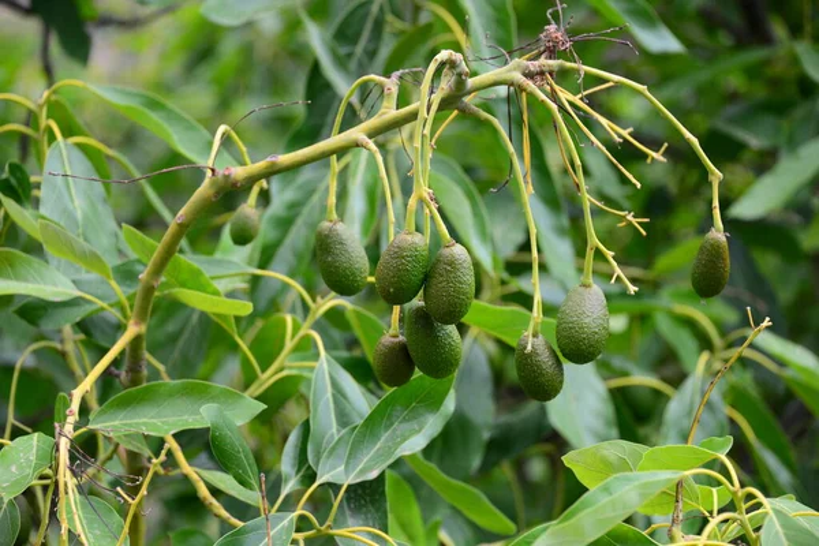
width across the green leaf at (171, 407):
4.2 centimeters
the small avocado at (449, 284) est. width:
3.4 centimeters
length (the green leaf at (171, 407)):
13.8 centimeters
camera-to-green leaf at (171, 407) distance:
124.8 centimeters
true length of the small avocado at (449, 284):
5.8 centimeters
